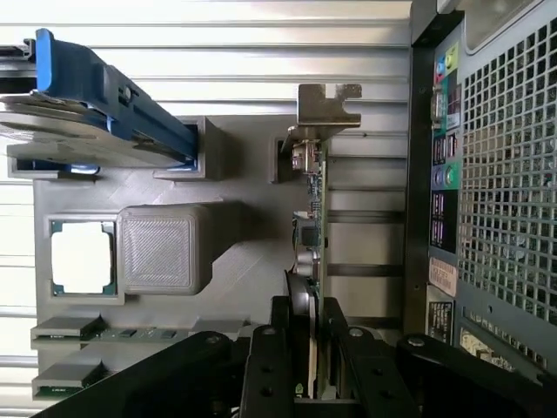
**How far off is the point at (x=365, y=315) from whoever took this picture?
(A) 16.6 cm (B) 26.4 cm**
B

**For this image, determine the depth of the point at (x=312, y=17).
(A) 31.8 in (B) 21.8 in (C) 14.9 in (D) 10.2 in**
D

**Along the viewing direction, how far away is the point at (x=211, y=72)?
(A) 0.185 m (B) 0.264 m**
B

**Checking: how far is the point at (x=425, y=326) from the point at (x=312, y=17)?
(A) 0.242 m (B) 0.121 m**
A

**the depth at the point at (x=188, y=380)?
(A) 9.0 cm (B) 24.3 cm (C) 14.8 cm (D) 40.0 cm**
A

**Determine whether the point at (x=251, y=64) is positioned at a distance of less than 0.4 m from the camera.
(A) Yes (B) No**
A

